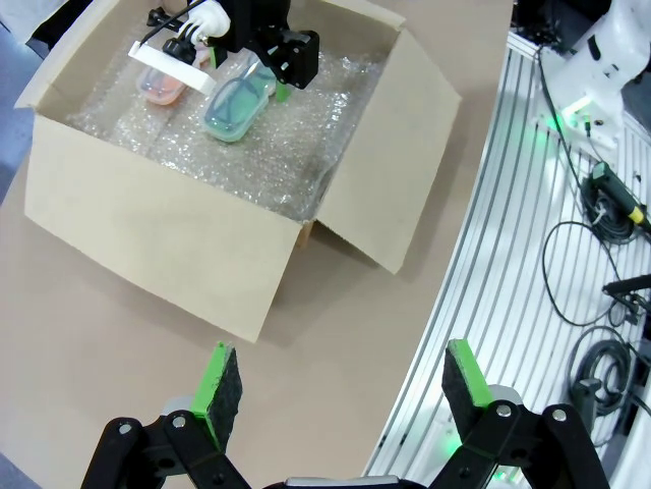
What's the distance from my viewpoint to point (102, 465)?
3 in
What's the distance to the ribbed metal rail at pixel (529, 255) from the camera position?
23 in
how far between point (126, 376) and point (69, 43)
17 in
